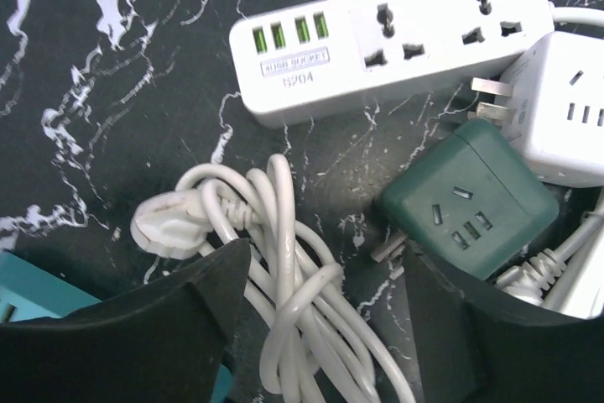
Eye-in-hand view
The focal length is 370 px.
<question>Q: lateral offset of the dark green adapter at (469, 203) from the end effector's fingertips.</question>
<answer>right 2.4 in</answer>
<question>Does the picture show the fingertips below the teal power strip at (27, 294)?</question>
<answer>no</answer>
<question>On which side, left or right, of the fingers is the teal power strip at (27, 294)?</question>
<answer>left</answer>
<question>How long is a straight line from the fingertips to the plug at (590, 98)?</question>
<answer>5.0 in</answer>
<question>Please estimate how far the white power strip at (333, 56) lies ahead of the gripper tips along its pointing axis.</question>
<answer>3.5 in</answer>
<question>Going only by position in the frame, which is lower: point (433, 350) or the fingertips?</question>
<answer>point (433, 350)</answer>
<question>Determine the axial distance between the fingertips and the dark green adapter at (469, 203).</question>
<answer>0.5 in</answer>
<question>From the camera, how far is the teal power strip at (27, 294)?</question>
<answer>7.1 in</answer>
